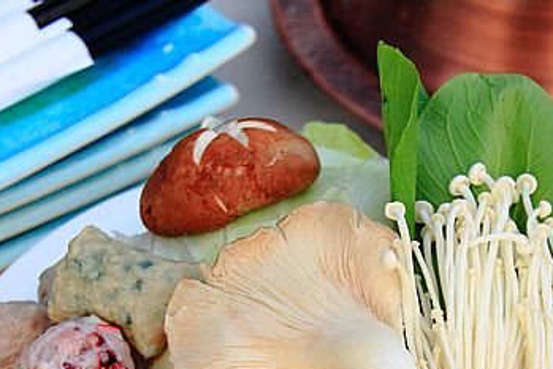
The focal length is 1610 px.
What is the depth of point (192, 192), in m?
0.65
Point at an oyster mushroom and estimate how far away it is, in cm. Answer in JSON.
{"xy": [314, 341], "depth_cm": 57.3}
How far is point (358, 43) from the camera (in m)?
0.80
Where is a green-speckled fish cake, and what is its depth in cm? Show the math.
Location: (118, 287)
Endpoints: (56, 265), (167, 306)
Size in the image = √((167 − 56)² + (306 − 265)²) = 118 px
True size ≈ 4.6 cm
Distance from the camera = focal length × true size / size in the image = 1610 × 4.6 / 118 = 62.8 cm
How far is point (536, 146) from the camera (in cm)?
63.6
